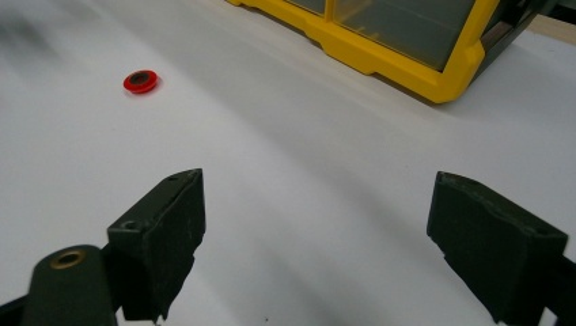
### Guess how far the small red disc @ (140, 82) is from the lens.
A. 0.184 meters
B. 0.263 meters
B

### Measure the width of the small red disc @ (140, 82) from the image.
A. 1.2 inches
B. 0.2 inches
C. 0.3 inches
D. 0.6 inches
A

